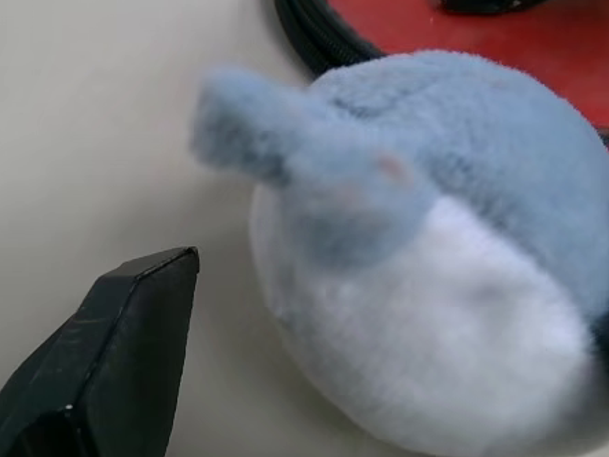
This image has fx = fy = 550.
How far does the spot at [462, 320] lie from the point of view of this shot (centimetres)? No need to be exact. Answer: 7 centimetres, roughly.
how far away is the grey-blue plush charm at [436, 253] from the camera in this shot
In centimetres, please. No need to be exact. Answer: Approximately 7 centimetres.
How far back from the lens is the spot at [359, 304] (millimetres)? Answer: Around 75 millimetres.
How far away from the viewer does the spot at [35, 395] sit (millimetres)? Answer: 62 millimetres.
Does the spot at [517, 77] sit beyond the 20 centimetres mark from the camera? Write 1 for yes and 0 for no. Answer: 0
